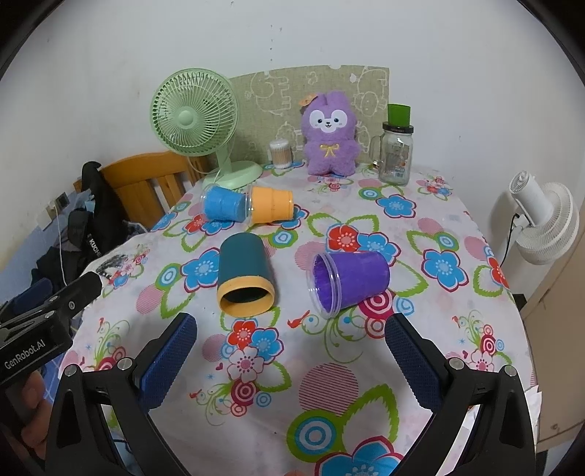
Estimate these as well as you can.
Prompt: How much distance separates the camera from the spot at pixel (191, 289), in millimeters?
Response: 312 millimeters.

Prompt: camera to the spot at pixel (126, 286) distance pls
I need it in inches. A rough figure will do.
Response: 13 inches.

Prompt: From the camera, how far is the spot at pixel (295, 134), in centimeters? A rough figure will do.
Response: 58 centimeters.

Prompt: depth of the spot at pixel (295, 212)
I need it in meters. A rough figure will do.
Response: 0.43 meters.

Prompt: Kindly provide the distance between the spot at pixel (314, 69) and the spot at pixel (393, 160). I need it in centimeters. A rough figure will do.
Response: 31 centimeters.

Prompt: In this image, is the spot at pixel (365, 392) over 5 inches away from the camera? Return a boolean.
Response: True

